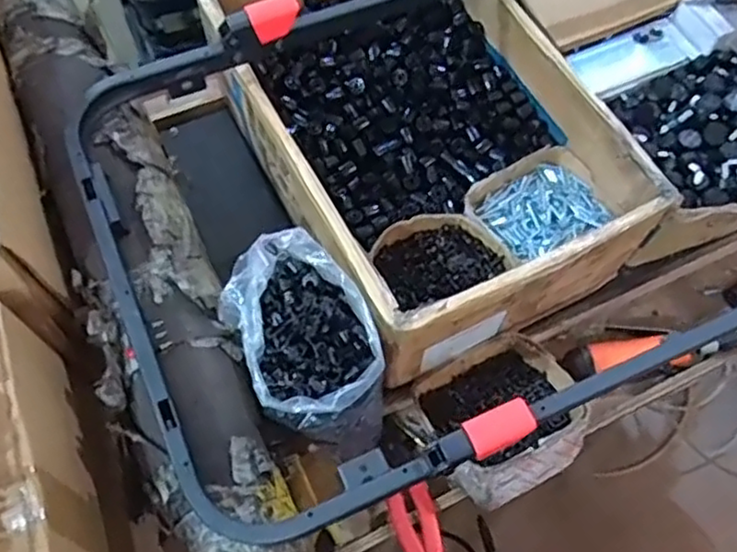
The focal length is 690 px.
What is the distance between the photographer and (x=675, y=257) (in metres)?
0.868

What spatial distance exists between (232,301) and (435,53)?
467 millimetres

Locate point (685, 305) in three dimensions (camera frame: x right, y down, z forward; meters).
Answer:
(0.410, 0.039, 0.896)

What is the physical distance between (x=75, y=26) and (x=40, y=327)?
388 millimetres

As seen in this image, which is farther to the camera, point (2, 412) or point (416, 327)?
point (416, 327)

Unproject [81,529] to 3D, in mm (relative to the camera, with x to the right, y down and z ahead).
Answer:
(-235, 208, 561)

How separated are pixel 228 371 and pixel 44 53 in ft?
1.413

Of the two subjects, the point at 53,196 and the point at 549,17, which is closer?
the point at 53,196

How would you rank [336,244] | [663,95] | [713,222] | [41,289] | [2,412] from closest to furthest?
[2,412] → [41,289] → [336,244] → [713,222] → [663,95]

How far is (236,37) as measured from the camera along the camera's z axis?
28.25 inches

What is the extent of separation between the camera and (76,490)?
578mm

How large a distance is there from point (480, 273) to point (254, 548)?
39.9cm

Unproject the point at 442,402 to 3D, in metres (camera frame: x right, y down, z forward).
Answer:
(0.083, 0.142, 0.774)

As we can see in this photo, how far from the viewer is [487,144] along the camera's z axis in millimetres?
887

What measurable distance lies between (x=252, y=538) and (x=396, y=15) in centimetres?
70.1

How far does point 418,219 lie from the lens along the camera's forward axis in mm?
803

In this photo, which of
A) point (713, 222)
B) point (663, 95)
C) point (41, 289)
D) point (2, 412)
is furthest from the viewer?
point (663, 95)

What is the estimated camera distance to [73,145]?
0.664 metres

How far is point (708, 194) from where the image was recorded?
2.613 feet

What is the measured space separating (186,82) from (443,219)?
12.93 inches

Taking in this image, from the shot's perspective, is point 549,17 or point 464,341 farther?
point 549,17

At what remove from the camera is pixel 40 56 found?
29.79 inches

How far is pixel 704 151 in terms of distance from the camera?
0.827 metres
